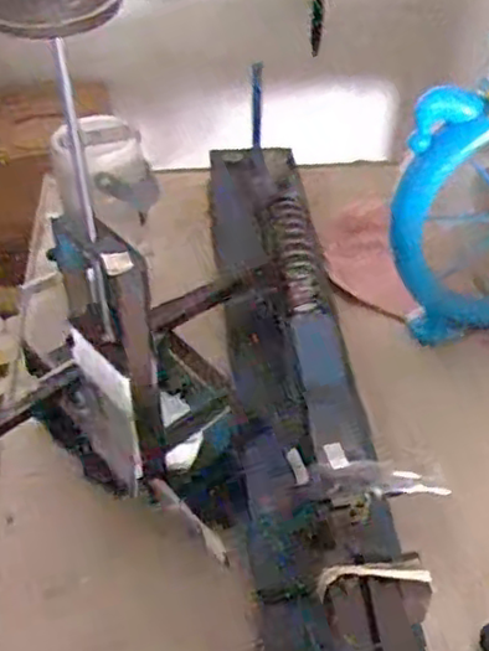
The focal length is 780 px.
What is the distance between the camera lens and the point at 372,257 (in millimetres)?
848

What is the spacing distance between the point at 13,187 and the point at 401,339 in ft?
2.46

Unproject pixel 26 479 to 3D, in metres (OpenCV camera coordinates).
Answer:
(-0.169, 0.119, 0.637)

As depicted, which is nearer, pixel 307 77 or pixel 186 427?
pixel 186 427

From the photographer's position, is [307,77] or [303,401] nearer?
[303,401]

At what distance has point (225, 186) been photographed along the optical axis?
0.91 metres

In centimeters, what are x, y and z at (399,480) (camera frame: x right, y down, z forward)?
(8.9, 8.8, 44.5)

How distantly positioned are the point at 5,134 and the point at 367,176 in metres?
0.62

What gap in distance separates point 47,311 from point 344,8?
74.4cm

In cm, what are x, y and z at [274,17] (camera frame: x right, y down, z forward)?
(5.0, -50.7, 125.1)

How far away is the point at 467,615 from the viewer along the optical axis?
54.5 cm

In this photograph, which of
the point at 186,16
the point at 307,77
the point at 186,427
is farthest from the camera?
the point at 307,77

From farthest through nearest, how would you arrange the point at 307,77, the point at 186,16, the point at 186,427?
1. the point at 307,77
2. the point at 186,16
3. the point at 186,427

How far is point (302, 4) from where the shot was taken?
1.23 meters

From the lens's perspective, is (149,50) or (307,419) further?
(149,50)

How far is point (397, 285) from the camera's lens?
0.85 metres

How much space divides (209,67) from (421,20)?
0.38 metres

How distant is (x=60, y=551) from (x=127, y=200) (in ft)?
1.05

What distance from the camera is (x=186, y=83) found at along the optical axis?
1368mm

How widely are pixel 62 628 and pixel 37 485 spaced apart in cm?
11.5

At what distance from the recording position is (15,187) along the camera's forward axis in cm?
125.6

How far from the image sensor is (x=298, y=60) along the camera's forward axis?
4.477 ft

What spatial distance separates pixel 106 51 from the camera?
1265 mm
